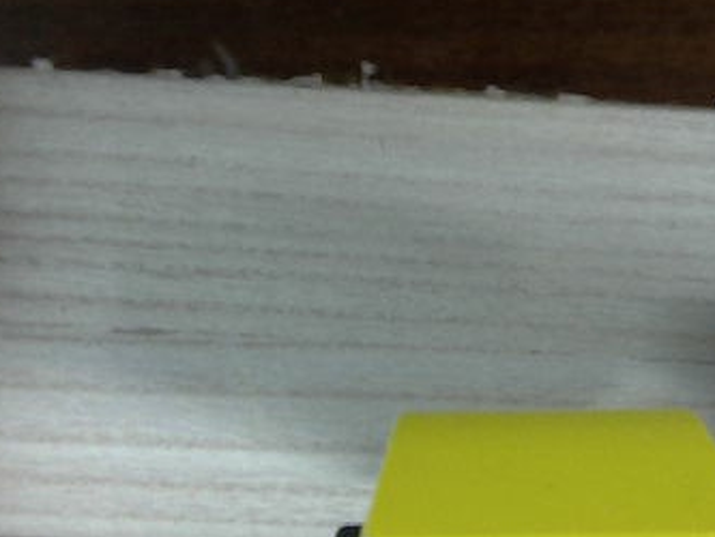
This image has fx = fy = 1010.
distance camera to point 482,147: 0.208m.
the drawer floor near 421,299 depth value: 0.215m.
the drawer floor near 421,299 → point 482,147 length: 0.035m.
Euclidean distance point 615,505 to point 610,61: 0.061m.
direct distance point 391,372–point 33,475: 0.082m.
